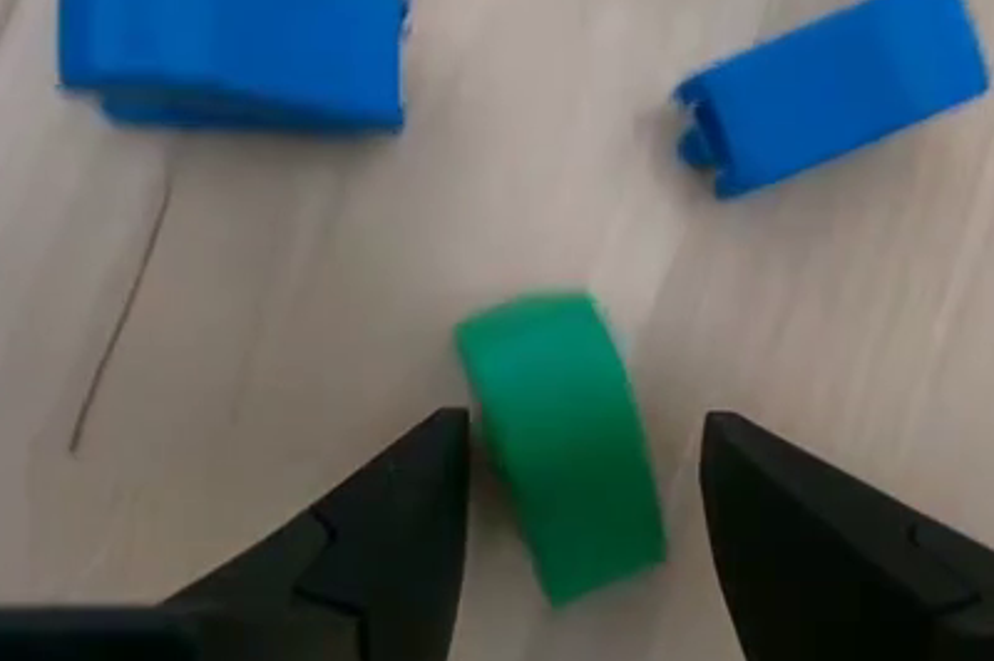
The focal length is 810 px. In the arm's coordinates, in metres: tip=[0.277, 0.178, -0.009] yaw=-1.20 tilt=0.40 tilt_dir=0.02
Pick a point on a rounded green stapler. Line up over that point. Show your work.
Rounded green stapler: pixel (562, 443)
Going straight down, the gripper lands at: (599, 451)
Gap right in the image ~ -0.007 m
Gap up in the image ~ 0.003 m
Image right, in the arm's axes = (cos(yaw), sin(yaw)) = (cos(-1.20), sin(-1.20)) = (0.362, -0.932)
Image up, in the arm's axes = (-sin(yaw), cos(yaw)) = (0.932, 0.362)
Move = gap right * image right + gap up * image up = -0.007 * (0.362, -0.932) + 0.003 * (0.932, 0.362) = (0.000, 0.008) m
Target = tip + move = (0.277, 0.178) + (0.000, 0.008) = (0.277, 0.186) m
Length of the move = sqrt(0.000**2 + 0.008**2) = 0.008 m
Lined up already (within 0.02 m)? 0.008 < 0.02, so yes
